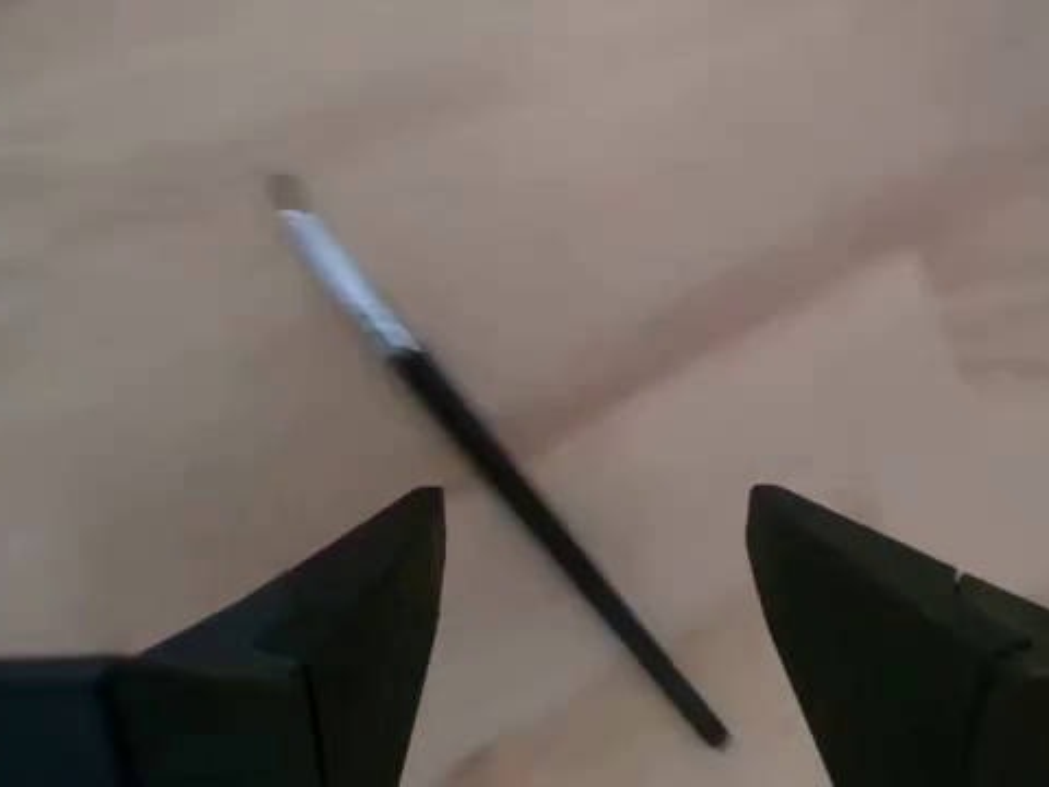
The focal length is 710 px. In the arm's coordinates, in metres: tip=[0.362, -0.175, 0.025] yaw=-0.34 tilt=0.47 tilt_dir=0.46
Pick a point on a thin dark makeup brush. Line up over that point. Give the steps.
Thin dark makeup brush: pixel (468, 447)
Going straight down, the gripper lands at: (538, 493)
Error right in the picture ≈ -0.014 m
Error up in the picture ≈ 0.010 m
Picture right, in the arm's axes = (cos(yaw), sin(yaw)) = (cos(-0.34), sin(-0.34)) = (0.943, -0.333)
Picture up, in the arm's axes = (-sin(yaw), cos(yaw)) = (0.333, 0.943)
Move = error right × picture right + error up × picture up = -0.014 × (0.943, -0.333) + 0.010 × (0.333, 0.943) = (-0.010, 0.014) m
Target = tip + move = (0.362, -0.175) + (-0.010, 0.014) = (0.352, -0.161) m
Length of the move = √((-0.010)² + 0.014²) = 0.017 m
Lined up to begin with (within 0.02 m)? 0.017 < 0.02, so yes
